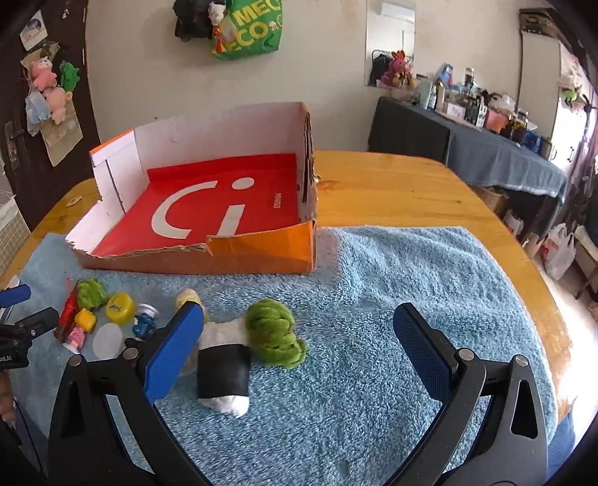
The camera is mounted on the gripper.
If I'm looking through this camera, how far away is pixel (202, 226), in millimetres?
Close to 243 mm.
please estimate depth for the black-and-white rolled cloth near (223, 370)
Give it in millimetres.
The depth is 114 mm.
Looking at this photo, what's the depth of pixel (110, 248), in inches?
It's roughly 8.4 in from the lens.
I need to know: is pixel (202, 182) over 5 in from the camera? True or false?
True.
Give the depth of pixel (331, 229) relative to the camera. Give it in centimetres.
About 23.0 cm from the camera.
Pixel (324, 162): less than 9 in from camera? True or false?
False.
